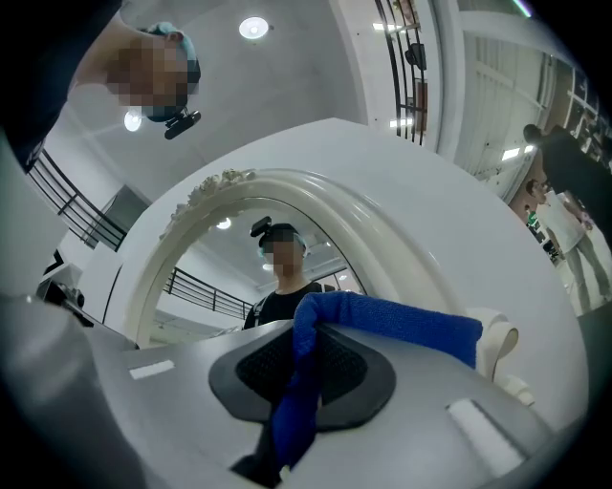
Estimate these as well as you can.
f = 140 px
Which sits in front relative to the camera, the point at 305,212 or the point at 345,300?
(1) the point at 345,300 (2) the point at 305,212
(1) the point at 345,300
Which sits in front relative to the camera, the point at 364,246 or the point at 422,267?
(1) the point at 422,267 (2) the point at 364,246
(1) the point at 422,267
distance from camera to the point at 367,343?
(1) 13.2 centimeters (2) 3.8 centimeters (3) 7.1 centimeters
(3) 7.1 centimeters
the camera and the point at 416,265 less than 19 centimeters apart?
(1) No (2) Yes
(2) Yes
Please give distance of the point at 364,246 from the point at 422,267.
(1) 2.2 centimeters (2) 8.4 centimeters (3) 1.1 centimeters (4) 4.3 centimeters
(4) 4.3 centimeters
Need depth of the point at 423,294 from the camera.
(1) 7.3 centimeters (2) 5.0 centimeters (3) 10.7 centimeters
(1) 7.3 centimeters
